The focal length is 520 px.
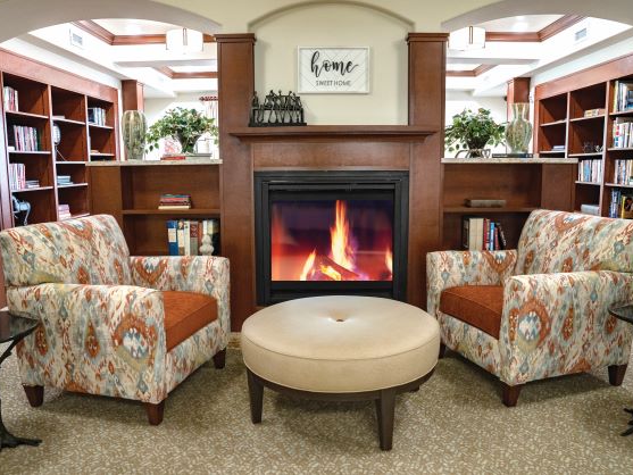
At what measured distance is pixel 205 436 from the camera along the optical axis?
225cm

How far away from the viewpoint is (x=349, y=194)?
3.64 m

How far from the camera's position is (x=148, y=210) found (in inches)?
147

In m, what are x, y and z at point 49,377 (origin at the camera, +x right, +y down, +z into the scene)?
(-1.23, 0.65, 2.45)

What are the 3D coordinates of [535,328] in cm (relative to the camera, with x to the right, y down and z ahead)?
(101, 42, 239)

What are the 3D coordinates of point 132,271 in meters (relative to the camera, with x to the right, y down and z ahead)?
(-1.07, 0.20, 3.09)

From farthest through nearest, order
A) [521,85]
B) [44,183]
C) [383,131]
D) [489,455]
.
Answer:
[521,85], [44,183], [383,131], [489,455]

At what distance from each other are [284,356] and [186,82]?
7.34 m

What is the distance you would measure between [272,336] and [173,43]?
13.3ft

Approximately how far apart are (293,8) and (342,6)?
0.33 meters

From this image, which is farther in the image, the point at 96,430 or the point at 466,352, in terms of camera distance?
the point at 466,352

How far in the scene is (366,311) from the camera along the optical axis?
247 cm

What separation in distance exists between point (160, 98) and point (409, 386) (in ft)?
27.0

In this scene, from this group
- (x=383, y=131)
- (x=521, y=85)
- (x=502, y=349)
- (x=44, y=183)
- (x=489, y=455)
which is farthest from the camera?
(x=521, y=85)

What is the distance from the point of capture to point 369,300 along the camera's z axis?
2.69 m

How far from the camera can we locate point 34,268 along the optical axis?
2.41 metres

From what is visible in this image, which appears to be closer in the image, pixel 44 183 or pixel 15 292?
pixel 15 292

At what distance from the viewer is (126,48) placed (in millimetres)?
6219

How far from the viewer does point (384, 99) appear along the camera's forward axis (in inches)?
142

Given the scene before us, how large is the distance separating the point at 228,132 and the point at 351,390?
2.06 metres

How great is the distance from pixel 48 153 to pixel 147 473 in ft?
14.4

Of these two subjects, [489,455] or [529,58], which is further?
[529,58]

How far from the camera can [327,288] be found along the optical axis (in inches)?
151
